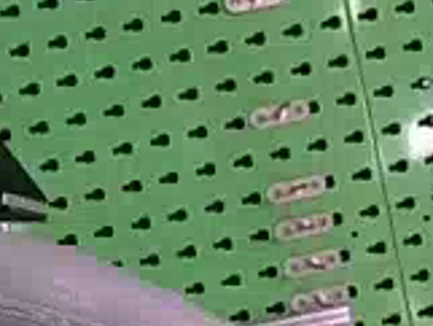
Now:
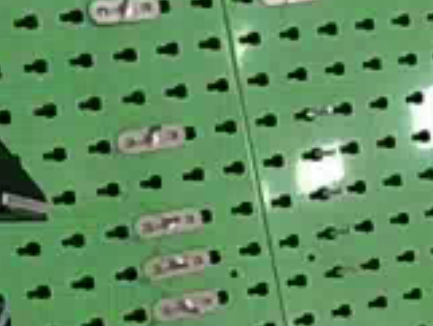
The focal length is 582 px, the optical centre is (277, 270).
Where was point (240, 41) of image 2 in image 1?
[359, 18]
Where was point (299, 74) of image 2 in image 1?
[415, 45]
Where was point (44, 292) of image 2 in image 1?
[191, 252]
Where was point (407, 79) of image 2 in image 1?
out of view
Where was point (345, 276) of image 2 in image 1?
out of view
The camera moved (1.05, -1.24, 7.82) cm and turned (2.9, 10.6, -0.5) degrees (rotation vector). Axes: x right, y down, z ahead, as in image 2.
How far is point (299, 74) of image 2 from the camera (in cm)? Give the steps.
Same point in image 1: (415, 45)
Lens distortion: small
With the camera's turn undone = (415, 45) rotated by (-2.9, -10.6, 0.5) degrees = (305, 84)
Parallax in y = 84 - 74 = 10 px
Pixels from centre = 84 - 270 = -186 px
Depth = (focal length * move down - pixels from centre * move ahead) / parallax = (582 * (-1.24) - (-186) * 7.82) / 10 = (-721.68 - (-1454.52)) / 10 = 732.84 / 10 = 73.3 cm
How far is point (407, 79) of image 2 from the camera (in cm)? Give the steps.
Same point in image 1: out of view, so can't triangulate
Depth: about 75.7 cm
